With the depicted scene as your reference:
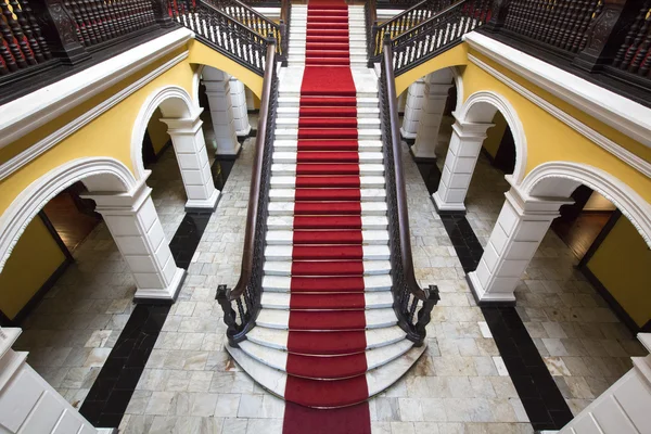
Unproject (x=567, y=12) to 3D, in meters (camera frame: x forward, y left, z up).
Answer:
(4.25, -3.14, 2.65)

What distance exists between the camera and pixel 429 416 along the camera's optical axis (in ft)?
14.2

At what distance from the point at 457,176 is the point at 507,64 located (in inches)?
115

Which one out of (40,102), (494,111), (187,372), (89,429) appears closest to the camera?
(40,102)

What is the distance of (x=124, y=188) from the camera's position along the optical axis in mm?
4457

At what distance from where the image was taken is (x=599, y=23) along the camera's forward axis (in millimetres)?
3637

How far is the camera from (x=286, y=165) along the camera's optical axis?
19.2 ft

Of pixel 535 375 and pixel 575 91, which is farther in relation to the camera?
pixel 535 375

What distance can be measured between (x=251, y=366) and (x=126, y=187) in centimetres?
302

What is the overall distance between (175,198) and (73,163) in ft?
16.2

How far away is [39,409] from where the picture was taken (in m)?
2.93

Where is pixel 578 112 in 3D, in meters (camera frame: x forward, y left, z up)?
(3.56, -2.74, 1.13)

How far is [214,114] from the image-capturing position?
30.0 ft

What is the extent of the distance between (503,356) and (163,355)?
5172mm

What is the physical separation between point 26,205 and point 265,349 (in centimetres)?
325

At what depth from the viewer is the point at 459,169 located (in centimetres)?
725

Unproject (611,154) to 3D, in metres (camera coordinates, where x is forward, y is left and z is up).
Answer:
(3.23, -2.81, 0.61)

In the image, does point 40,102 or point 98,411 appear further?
point 98,411

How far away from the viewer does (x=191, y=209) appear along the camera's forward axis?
7.82 m

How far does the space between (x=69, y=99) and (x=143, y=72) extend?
186 centimetres

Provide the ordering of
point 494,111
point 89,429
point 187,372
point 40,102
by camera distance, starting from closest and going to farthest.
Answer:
point 40,102, point 89,429, point 187,372, point 494,111

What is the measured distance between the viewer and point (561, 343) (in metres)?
5.21

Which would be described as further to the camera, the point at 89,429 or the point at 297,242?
the point at 297,242
